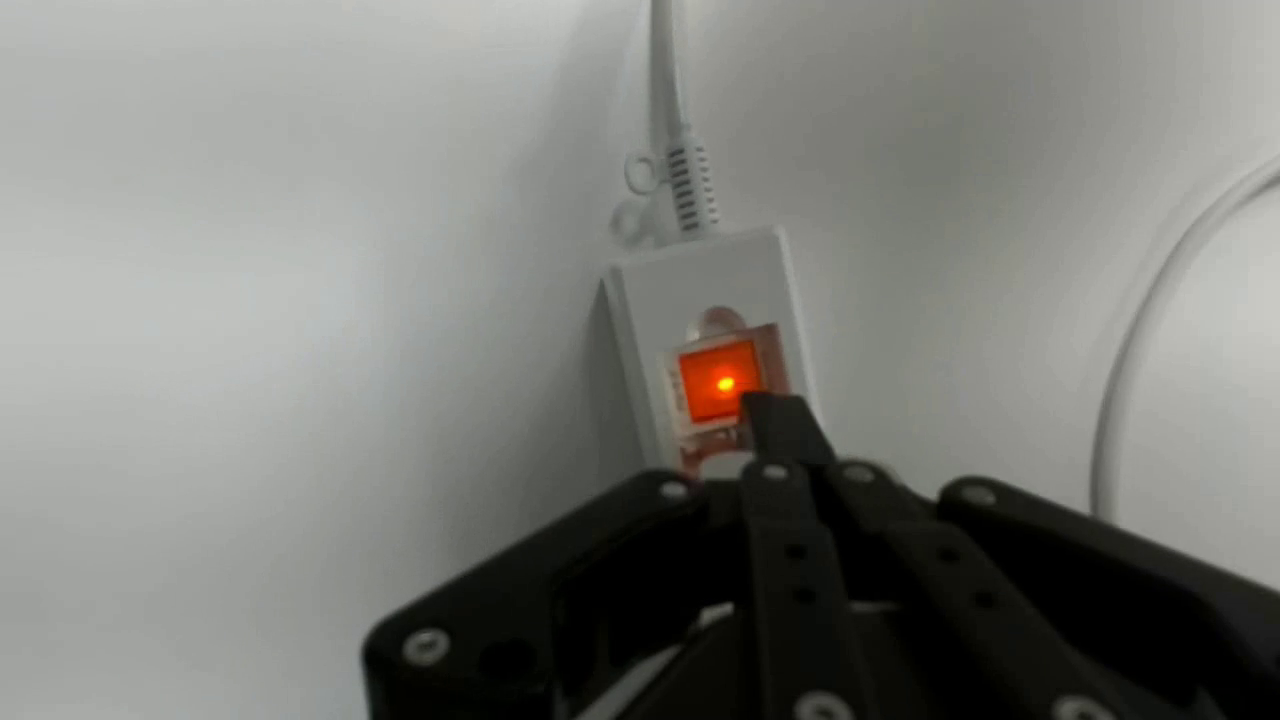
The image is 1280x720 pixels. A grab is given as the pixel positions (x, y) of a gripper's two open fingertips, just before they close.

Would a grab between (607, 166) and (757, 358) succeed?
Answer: No

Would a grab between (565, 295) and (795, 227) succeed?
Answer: Yes

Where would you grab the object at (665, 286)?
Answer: [[565, 291], [799, 237]]

